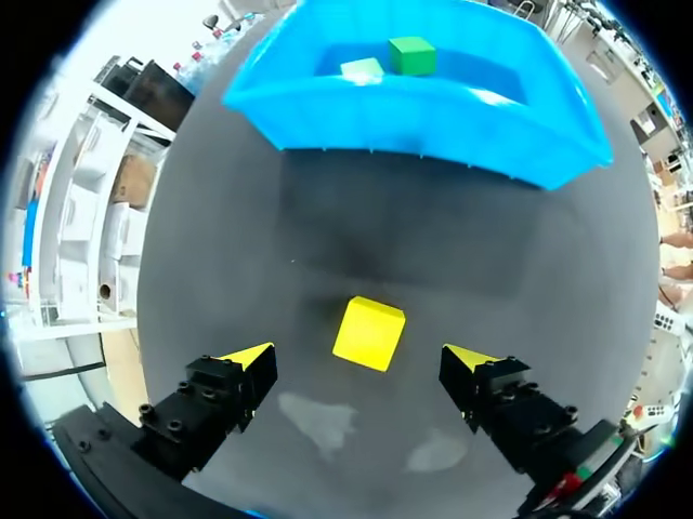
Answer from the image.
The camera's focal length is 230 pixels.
> What's the depth of the yellow cube at (368,334) in this frame?
1: 10 inches
2: 4 inches
2: 4 inches
> Does point (513,233) or point (271,357) sit farther from the camera?
1: point (513,233)
2: point (271,357)
1: point (513,233)
> How much is the distance from point (196,292) to the yellow cube at (368,334)?
1: 6 inches
2: 4 inches
3: 3 inches
4: 9 inches
1: 6 inches
> Compute the depth of point (306,165) in camera coordinates.
1: 10 inches
2: 6 inches
2: 6 inches
> Is distance camera to point (469,152) smaller than 2 inches?
1: No
2: Yes
1: No
> Estimate depth: point (196,292).
1: 3 inches
2: 6 inches
2: 6 inches
> What distance separates point (513,233) from point (277,233)?
1: 7 inches
2: 14 inches
1: 7 inches
> depth of point (277,233)
1: 6 inches
2: 9 inches
1: 6 inches
